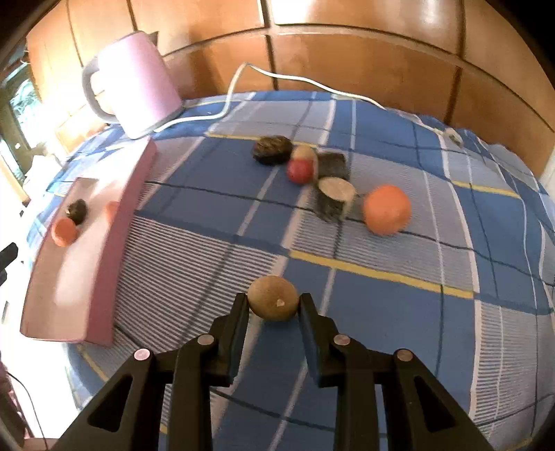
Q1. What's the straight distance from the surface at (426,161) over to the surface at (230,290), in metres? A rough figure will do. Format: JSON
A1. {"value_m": 0.27}

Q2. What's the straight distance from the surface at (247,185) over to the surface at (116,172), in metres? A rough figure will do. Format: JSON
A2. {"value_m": 0.25}

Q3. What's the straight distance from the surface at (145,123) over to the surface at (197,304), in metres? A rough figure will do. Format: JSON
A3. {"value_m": 0.39}

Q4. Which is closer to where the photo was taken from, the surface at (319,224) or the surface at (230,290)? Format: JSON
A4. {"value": "surface at (230,290)"}

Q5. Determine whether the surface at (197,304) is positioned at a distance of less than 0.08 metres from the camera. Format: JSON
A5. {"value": false}

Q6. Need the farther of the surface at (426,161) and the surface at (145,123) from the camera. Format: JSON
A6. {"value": "surface at (145,123)"}

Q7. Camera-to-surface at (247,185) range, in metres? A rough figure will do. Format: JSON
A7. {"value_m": 0.21}

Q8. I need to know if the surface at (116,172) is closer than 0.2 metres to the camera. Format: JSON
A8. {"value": false}

